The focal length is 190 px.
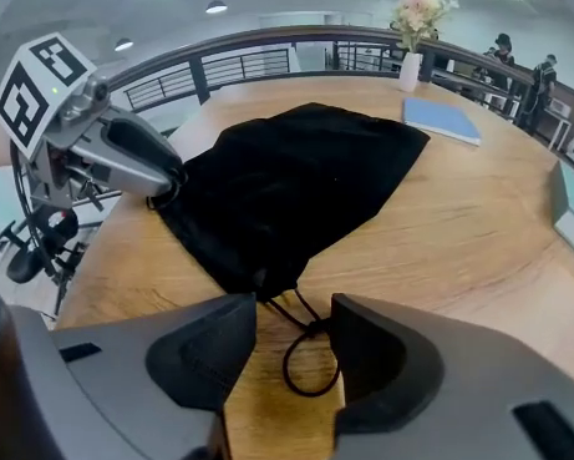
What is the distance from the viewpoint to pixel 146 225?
16.8 cm

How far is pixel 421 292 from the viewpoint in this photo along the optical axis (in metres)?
0.11

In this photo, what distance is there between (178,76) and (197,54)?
342.2cm

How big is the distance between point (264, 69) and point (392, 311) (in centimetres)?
562.5

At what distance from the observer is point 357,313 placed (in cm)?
7.6

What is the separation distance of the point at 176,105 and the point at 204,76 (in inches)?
119.68

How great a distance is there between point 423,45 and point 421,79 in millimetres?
193

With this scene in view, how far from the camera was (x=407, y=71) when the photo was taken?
15.12 inches

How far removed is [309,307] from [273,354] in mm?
35

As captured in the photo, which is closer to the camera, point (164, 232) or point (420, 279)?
point (420, 279)

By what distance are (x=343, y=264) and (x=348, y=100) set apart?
42.1cm

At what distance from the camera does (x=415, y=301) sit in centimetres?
10.6

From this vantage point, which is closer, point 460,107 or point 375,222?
point 375,222

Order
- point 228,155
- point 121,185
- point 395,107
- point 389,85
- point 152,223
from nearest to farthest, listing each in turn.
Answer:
point 121,185
point 152,223
point 228,155
point 395,107
point 389,85

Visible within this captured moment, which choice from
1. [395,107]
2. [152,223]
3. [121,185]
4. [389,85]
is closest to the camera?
[121,185]

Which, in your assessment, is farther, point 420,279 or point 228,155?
point 228,155

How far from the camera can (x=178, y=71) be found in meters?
2.57

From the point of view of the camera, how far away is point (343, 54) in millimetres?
3446

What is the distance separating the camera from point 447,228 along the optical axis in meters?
0.13

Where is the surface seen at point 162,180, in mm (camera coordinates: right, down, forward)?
(-118, -44, 155)

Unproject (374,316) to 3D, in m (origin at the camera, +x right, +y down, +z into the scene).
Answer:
(0.035, 0.036, 0.070)

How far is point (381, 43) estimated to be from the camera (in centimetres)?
57.3

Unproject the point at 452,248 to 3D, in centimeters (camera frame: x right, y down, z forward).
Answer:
(13.3, 1.9, 12.2)
